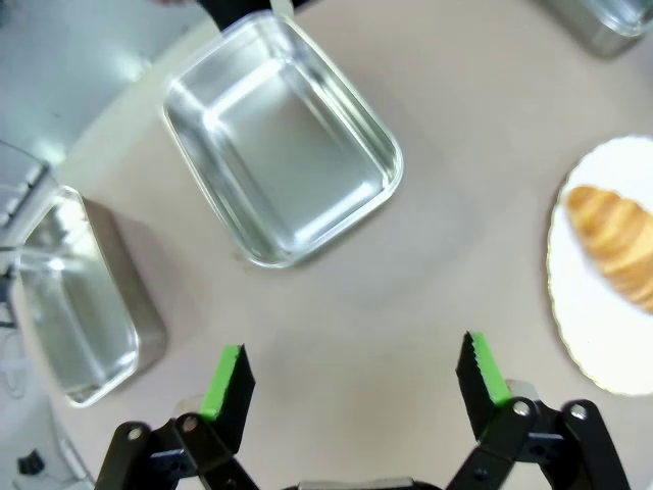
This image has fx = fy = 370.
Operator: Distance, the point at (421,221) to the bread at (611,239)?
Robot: approx. 0.151 m
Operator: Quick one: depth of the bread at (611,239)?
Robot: approx. 0.214 m
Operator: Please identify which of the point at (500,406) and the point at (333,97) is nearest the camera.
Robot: the point at (500,406)
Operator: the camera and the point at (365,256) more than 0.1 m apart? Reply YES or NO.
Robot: YES
